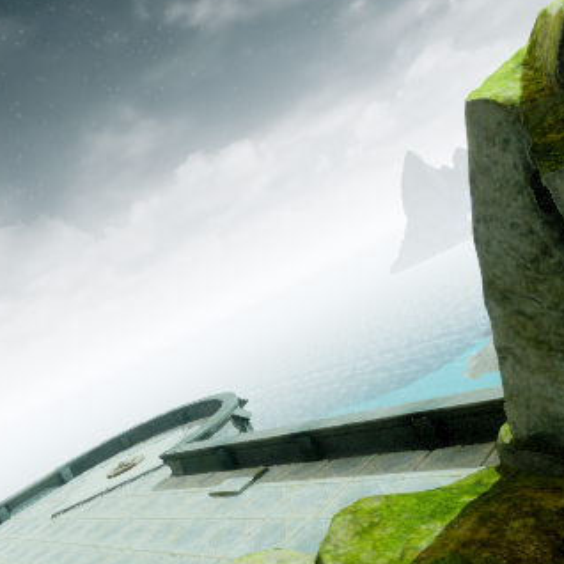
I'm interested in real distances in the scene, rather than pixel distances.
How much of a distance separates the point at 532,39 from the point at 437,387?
167 feet

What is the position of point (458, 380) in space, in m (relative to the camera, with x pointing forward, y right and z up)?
(55.48, 15.07, -8.87)

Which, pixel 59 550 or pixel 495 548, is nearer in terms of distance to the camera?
pixel 495 548

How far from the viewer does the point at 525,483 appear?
867 cm

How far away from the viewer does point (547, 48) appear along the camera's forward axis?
26.2ft

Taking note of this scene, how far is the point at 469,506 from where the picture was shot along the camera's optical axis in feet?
27.4

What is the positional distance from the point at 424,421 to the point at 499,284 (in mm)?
5066

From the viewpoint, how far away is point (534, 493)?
8044 millimetres

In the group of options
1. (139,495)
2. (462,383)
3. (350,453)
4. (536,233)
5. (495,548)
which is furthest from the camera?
(462,383)

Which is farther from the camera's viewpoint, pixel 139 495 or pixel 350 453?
pixel 139 495

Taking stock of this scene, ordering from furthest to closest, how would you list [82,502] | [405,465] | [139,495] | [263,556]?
1. [82,502]
2. [139,495]
3. [405,465]
4. [263,556]

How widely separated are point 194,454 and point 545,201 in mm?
14761

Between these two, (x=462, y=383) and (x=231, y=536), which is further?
(x=462, y=383)

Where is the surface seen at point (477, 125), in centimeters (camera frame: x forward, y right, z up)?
(838, 255, 216)

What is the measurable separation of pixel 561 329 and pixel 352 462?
7532mm

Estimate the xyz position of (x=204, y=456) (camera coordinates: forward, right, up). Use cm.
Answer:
(1907, -278, -589)

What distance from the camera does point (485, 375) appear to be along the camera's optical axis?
53455mm

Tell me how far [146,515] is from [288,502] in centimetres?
611

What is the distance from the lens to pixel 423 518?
8881mm

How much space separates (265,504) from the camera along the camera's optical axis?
1412 centimetres

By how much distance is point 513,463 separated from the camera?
945cm

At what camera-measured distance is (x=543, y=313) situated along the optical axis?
27.9ft

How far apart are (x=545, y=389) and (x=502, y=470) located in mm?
1636
